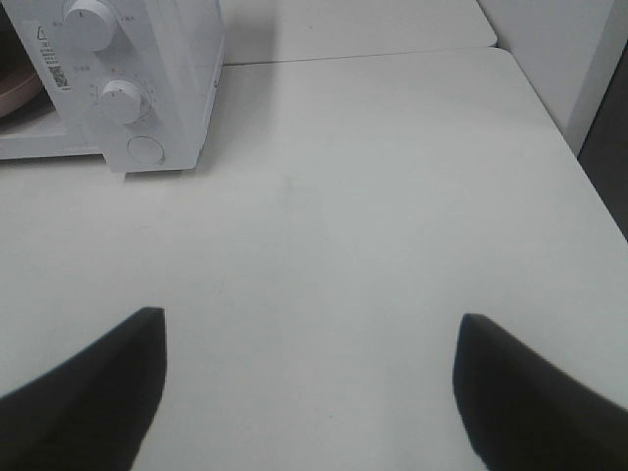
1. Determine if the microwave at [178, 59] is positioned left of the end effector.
yes
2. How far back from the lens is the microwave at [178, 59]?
0.477 metres, roughly.
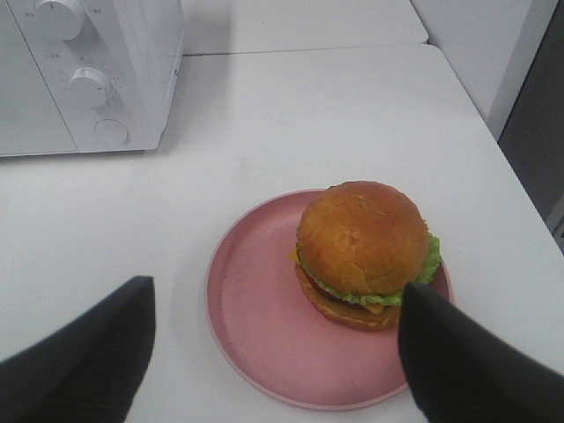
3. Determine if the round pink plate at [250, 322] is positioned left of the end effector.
yes
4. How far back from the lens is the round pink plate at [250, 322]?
0.360 metres, roughly.
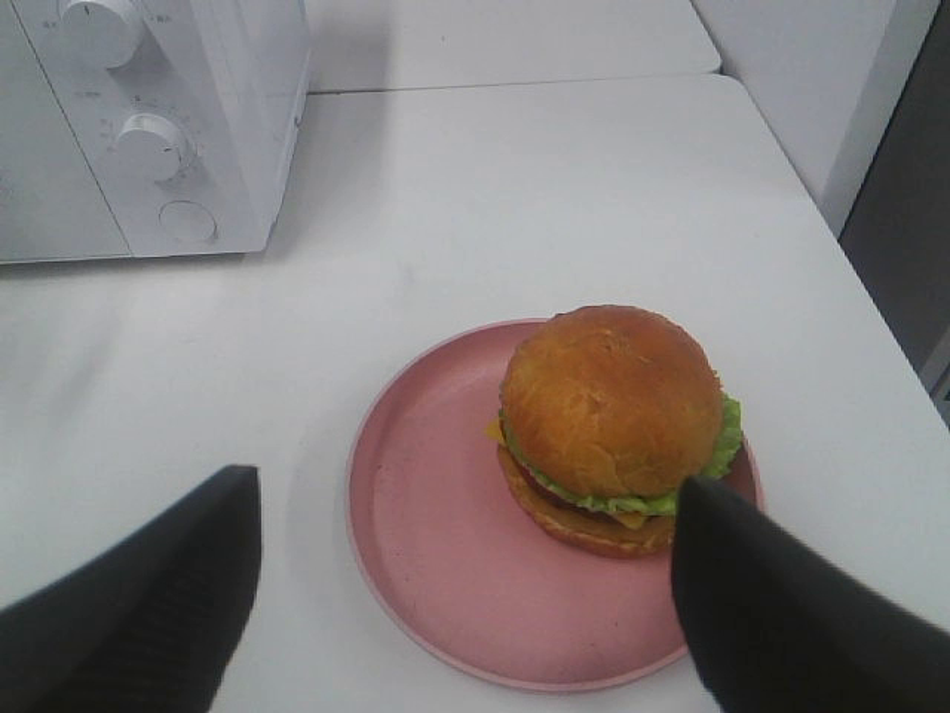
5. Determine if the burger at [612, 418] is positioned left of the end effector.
no
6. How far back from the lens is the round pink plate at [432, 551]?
0.357 metres, roughly.
